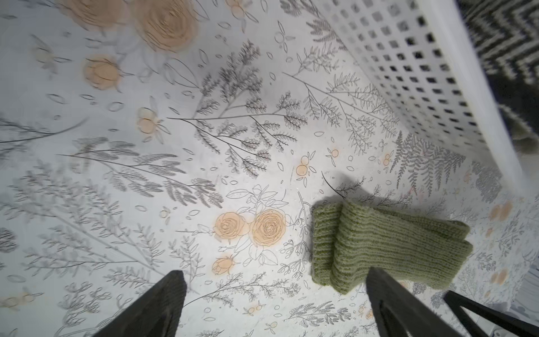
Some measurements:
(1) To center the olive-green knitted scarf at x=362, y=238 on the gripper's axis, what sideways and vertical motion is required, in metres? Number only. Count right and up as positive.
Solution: 0.094, -0.062
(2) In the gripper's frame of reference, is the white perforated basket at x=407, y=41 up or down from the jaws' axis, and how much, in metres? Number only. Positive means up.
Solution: 0.101
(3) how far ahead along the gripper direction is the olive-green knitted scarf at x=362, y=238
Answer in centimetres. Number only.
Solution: 8.5
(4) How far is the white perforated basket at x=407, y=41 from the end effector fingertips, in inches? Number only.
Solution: 6.0
